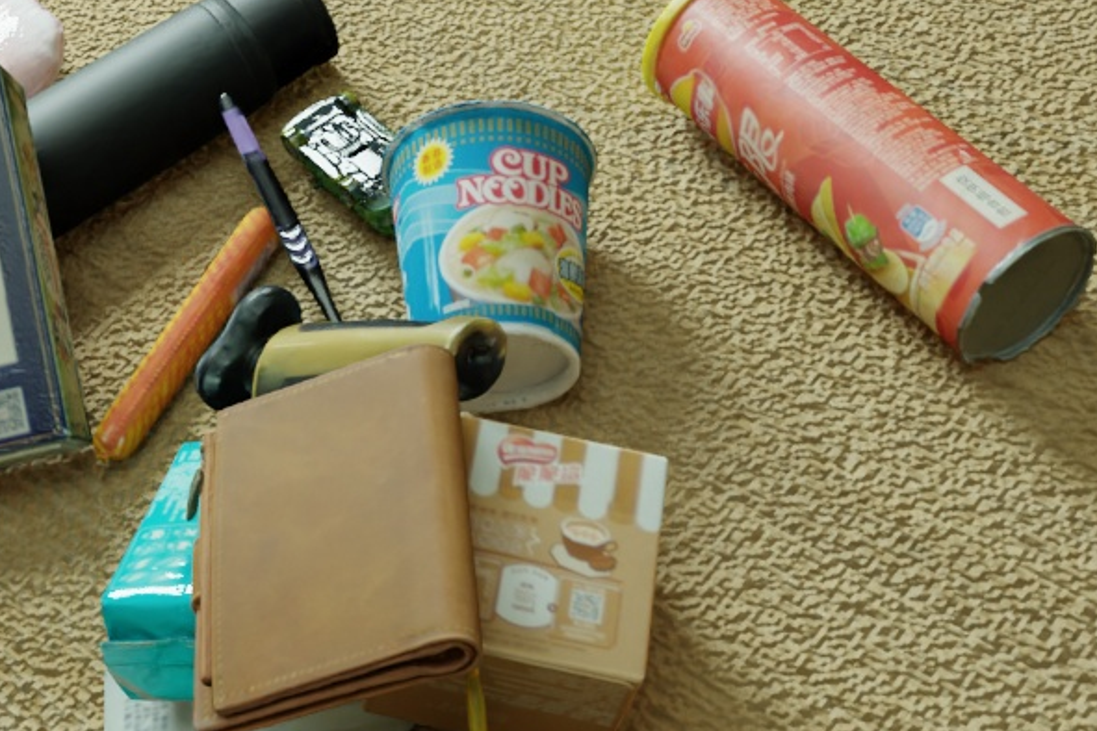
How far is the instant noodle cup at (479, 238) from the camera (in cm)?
74.0
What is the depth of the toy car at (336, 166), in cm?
83.2
